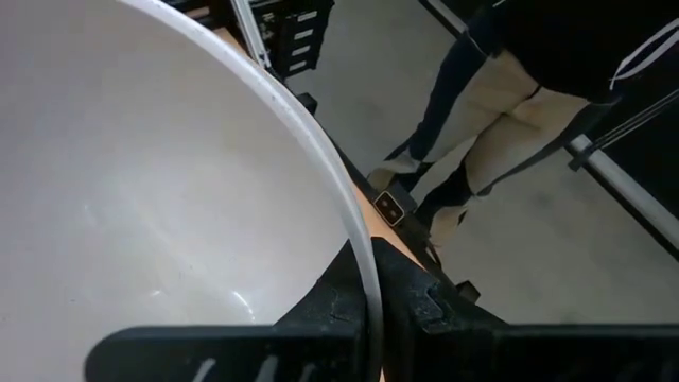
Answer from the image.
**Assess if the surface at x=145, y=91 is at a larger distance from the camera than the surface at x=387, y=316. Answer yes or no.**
Yes

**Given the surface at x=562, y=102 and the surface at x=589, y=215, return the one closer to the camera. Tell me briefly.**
The closer one is the surface at x=562, y=102.

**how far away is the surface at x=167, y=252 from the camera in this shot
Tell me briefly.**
Maybe 14.3 centimetres.

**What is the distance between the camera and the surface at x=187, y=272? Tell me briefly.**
That's 14.4 centimetres.

